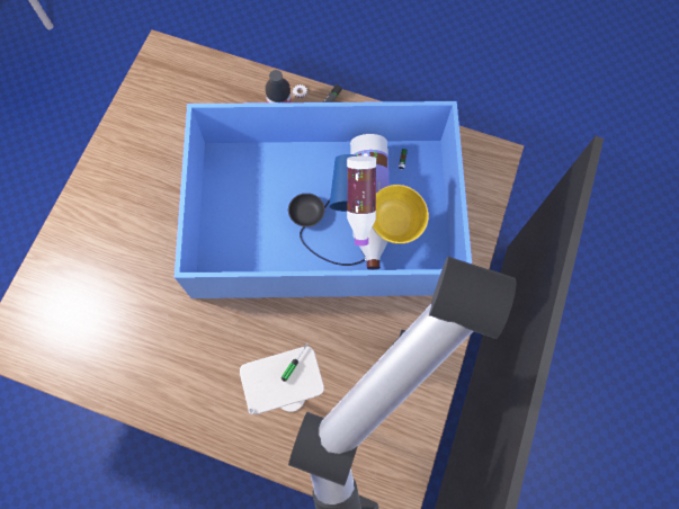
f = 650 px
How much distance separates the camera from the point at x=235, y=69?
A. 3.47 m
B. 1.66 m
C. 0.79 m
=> B.
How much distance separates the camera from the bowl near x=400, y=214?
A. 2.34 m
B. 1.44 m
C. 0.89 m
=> B.
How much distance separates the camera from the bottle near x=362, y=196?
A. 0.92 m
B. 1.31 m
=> B.
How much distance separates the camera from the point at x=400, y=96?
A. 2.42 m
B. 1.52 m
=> A.
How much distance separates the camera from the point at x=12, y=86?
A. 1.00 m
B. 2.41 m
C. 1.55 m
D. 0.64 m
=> B.
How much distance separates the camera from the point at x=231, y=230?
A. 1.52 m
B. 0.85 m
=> A.
